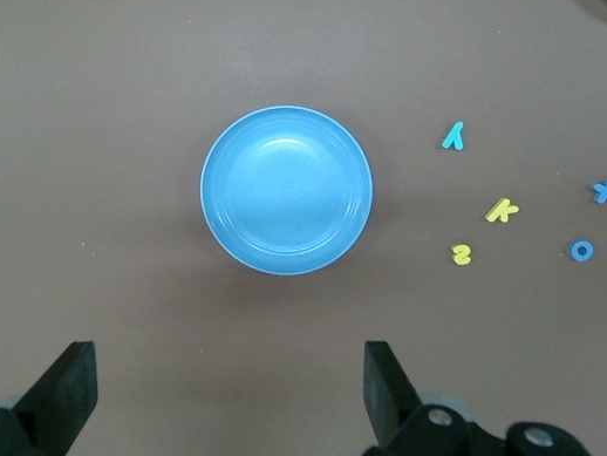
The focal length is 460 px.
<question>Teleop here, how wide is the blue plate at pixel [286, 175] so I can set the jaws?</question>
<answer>around 197 mm</answer>
